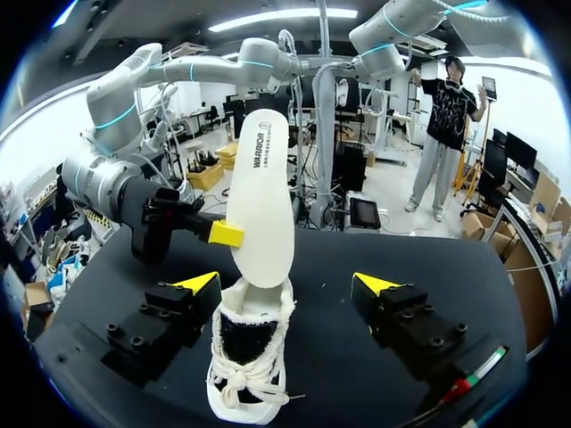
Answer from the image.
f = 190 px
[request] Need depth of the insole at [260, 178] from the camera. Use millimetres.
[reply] 234 millimetres
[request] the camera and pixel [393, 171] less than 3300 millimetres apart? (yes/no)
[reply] yes
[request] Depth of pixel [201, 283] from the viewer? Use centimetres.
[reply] 8.5 centimetres
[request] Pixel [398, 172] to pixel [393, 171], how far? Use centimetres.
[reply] 7.5 centimetres
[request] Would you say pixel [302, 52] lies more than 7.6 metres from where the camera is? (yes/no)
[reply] no
